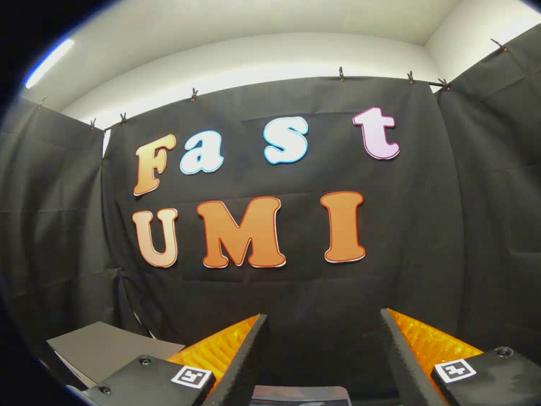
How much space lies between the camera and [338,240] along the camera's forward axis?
2.870 feet

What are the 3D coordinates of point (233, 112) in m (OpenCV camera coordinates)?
(-0.220, -0.552, 1.168)

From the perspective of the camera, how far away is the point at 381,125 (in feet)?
3.11

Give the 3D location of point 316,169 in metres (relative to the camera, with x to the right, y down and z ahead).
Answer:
(0.186, -0.165, 0.957)

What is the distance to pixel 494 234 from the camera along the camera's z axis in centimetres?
58.5

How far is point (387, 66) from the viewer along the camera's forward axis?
111.2 centimetres

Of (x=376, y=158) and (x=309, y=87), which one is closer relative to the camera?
(x=376, y=158)

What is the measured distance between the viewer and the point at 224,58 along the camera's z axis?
1400 millimetres

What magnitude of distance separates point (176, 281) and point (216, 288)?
0.827 ft

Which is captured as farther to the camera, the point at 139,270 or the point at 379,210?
the point at 139,270

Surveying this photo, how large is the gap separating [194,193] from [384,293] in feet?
3.26

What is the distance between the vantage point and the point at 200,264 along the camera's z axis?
103.2 centimetres

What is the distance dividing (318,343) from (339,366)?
19.0 cm

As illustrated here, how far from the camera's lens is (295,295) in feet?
2.90

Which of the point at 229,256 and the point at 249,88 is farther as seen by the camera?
the point at 249,88

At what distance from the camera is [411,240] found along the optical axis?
31.80 inches

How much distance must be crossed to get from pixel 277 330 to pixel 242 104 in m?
1.29
